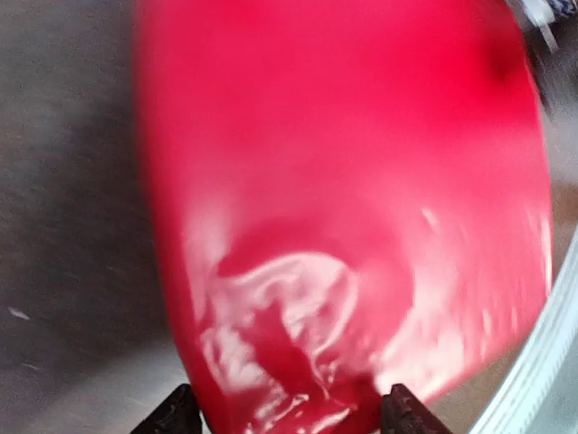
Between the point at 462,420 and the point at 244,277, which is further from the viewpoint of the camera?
the point at 462,420

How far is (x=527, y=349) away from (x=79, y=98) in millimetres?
395

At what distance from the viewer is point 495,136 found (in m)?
0.135

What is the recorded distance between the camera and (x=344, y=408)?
90 millimetres

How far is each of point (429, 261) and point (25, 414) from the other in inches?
6.90

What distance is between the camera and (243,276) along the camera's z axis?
9.1 cm

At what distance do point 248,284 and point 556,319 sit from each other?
392mm

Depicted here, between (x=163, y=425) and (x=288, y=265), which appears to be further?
(x=288, y=265)

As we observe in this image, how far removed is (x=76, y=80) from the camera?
110 millimetres

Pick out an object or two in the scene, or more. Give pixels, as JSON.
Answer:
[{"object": "red box", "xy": [339, 178]}]

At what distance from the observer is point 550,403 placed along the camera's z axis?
1.008 ft

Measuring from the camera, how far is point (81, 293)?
0.364 ft

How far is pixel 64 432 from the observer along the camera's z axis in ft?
0.335

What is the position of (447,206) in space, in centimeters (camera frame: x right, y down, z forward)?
(6.1, -0.4, 12.0)

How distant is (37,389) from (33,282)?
0.045 m

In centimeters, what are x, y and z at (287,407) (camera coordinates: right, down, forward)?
(0.0, 5.4, 8.6)

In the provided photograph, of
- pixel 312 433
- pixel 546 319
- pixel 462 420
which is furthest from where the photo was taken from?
pixel 546 319

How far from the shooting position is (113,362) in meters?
0.115
